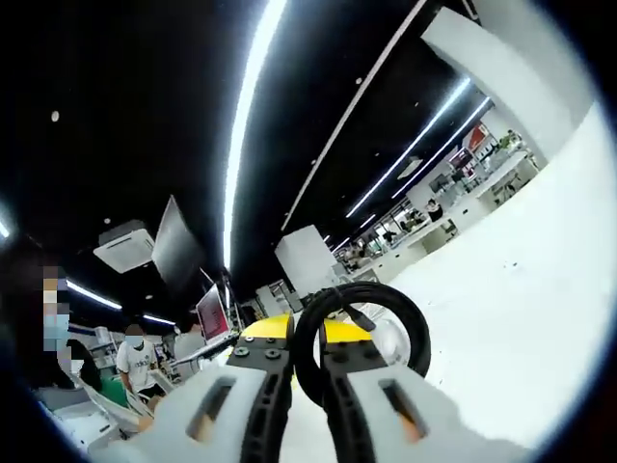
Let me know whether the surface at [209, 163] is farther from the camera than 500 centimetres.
No.
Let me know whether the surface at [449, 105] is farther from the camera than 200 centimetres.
Yes.
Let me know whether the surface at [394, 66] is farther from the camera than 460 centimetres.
No.
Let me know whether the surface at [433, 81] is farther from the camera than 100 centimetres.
Yes.
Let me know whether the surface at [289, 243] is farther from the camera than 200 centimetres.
Yes.
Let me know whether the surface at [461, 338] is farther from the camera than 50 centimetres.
No.
